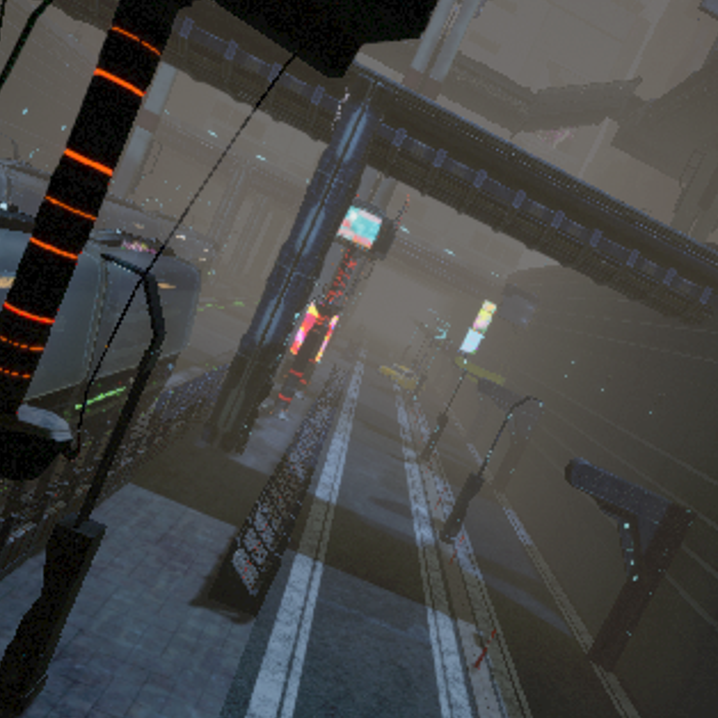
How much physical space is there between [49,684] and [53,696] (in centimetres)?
24

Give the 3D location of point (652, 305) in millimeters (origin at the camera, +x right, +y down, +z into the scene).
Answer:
(10020, -1775, 24035)

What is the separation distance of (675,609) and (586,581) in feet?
20.2

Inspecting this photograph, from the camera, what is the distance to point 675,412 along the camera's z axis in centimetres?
2262

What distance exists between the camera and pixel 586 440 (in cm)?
2862

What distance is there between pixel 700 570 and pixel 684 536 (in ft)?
4.76

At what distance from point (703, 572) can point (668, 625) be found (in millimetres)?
1824

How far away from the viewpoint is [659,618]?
18.1 metres

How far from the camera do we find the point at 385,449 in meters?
34.6

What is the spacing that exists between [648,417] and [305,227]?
518 inches

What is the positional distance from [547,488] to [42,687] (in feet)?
81.5

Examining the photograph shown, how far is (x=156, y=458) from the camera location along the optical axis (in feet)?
65.4

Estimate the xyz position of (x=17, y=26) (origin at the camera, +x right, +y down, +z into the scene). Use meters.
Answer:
(-22.74, -22.27, 54.78)

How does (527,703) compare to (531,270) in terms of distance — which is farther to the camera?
(531,270)

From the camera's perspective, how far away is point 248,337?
22996 mm

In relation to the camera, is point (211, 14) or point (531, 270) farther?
point (531, 270)

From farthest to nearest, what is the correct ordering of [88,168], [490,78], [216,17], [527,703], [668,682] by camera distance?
[490,78] > [216,17] > [668,682] > [527,703] > [88,168]

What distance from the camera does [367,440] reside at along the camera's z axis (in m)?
34.8

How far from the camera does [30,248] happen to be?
4313 mm

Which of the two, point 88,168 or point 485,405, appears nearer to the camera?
point 88,168

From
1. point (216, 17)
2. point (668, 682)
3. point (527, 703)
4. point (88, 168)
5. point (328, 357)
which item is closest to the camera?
point (88, 168)

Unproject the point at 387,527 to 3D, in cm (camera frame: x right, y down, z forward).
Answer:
(100, 541, 2296)

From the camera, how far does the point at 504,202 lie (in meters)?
22.7
